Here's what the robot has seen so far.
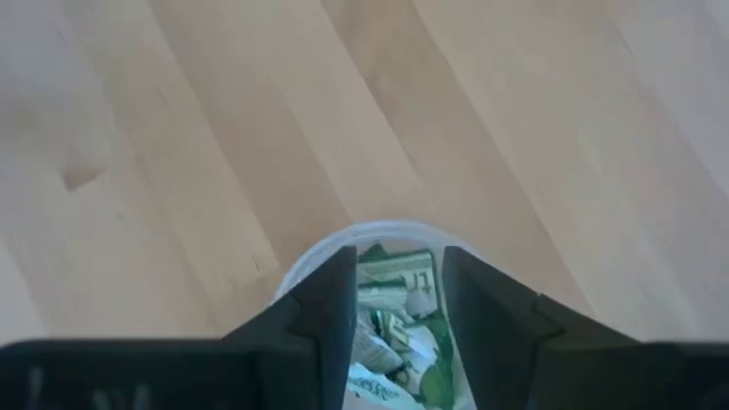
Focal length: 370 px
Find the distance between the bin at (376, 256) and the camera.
About 17.9 centimetres.
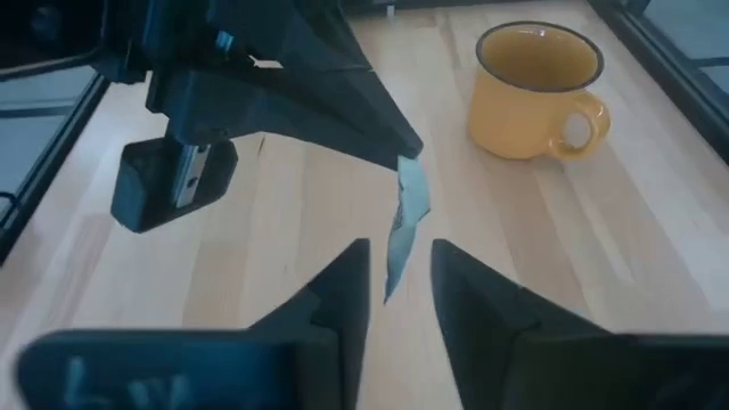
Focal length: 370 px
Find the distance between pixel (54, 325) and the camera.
About 29.7 centimetres.
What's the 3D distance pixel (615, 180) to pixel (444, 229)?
About 18.4 centimetres.
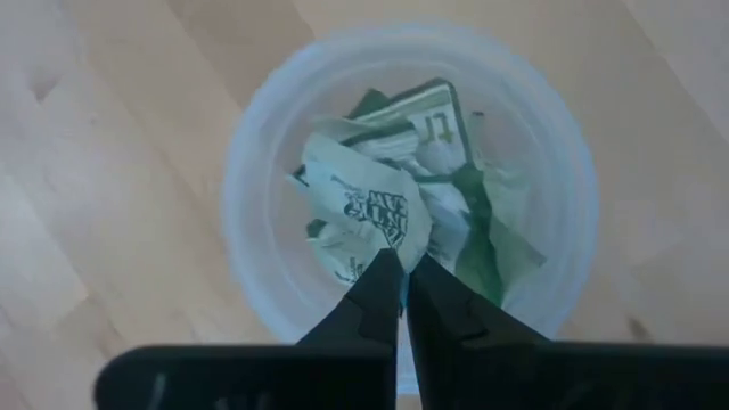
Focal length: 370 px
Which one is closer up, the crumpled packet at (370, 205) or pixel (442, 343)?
Pixel (442, 343).
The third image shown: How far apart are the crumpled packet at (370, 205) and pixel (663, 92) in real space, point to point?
About 10.6 centimetres.
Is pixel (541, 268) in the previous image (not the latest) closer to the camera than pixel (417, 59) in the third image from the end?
No.
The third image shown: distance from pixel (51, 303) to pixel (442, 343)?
About 24.8 centimetres.
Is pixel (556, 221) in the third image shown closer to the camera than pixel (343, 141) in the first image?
Yes.
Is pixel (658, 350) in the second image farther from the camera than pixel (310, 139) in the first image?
No.
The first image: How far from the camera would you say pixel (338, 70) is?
About 21.5 centimetres.
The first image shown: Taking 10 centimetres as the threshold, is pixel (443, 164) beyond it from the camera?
Yes.
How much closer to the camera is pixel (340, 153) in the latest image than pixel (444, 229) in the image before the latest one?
22.4 centimetres.
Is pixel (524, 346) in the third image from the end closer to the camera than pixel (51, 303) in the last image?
Yes.
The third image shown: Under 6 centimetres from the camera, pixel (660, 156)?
No.
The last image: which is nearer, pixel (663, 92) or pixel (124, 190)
Pixel (663, 92).
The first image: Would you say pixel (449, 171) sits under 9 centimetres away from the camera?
No.
